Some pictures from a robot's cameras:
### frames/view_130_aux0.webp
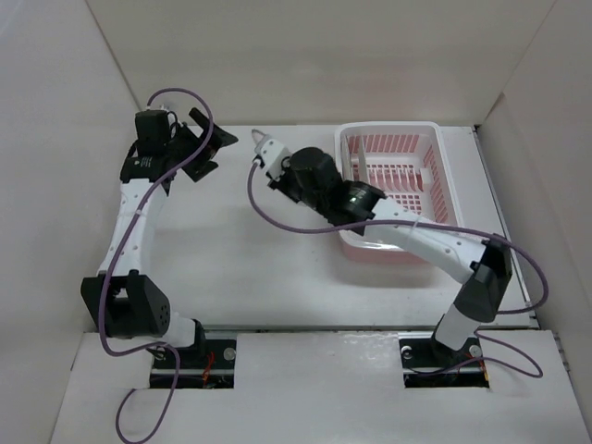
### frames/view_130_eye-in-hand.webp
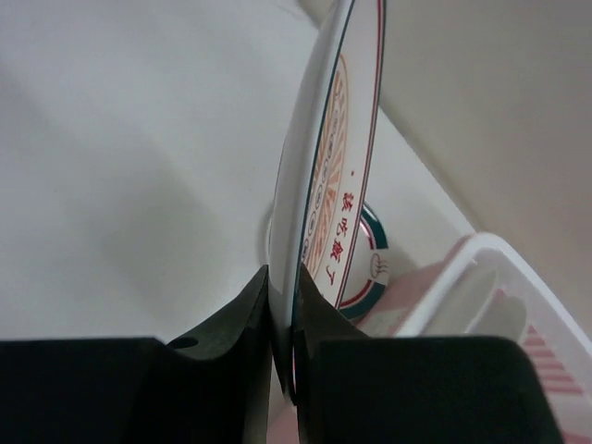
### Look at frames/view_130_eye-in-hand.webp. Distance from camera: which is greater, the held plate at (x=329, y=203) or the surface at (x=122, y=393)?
the held plate at (x=329, y=203)

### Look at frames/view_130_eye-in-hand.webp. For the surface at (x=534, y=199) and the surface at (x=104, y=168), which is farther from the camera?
the surface at (x=534, y=199)

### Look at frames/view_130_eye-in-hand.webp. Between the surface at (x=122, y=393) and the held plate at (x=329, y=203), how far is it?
0.153 m

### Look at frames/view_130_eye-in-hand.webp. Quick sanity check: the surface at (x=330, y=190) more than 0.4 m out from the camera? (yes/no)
no

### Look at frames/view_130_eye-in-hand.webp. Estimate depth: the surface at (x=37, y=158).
0.370 m

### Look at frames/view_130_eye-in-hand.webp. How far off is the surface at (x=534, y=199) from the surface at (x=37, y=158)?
0.625 m

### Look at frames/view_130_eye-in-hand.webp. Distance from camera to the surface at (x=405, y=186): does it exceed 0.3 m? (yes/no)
yes

